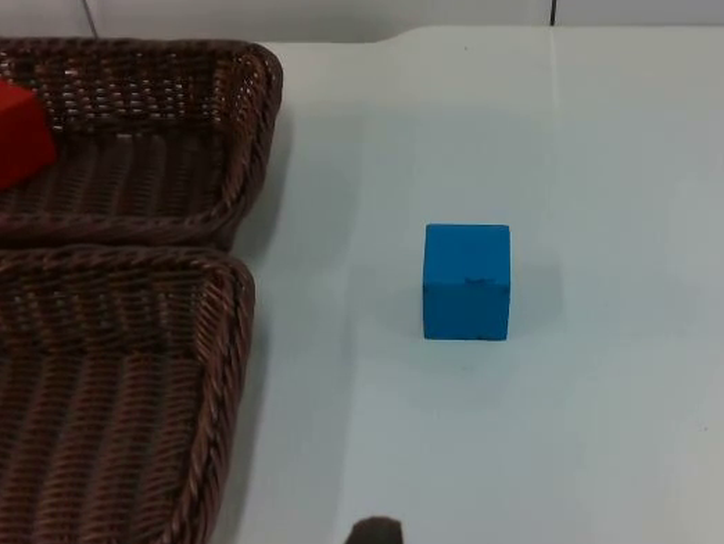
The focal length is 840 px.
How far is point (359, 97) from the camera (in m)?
0.657
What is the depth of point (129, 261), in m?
0.452
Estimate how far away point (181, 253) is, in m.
0.452
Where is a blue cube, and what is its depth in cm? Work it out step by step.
Position in the image: (465, 257)
Edge pixels: (466, 225), (466, 339)
Size in the image = 339 - 225 = 114 px
True size ~ 6.6 cm
Depth = focal length * true size / size in the image = 840 * 6.6 / 114 = 48.6 cm
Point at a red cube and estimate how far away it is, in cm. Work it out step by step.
Position in the image: (28, 150)
Edge pixels: (27, 90), (27, 176)
Size in the image = 176 - 90 = 86 px
True size ~ 5.6 cm
Depth = focal length * true size / size in the image = 840 * 5.6 / 86 = 54.7 cm
